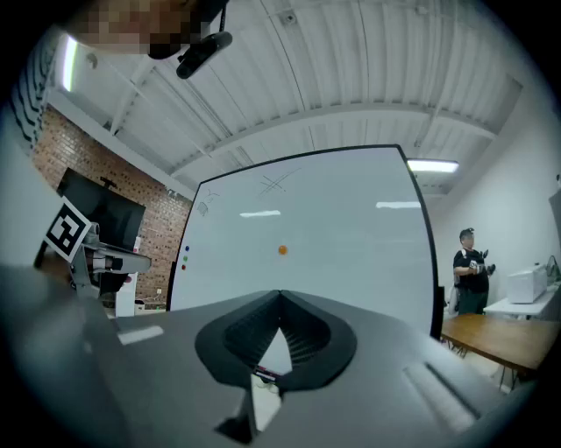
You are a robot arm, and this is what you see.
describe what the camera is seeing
A fisheye view of a room with a big whiteboard in the middle, a person standing on the right by some tables, a brick wall on the left and a white beamed ceiling.
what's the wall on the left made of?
It looks like brick.
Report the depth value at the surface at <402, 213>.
34.6 centimeters
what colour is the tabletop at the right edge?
Brown, wood-toned
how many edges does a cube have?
A cube has 12 edges.
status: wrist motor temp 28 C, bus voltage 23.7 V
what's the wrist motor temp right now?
The wrist motor is at 28 C.
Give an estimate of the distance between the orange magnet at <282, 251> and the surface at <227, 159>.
279.4 centimeters
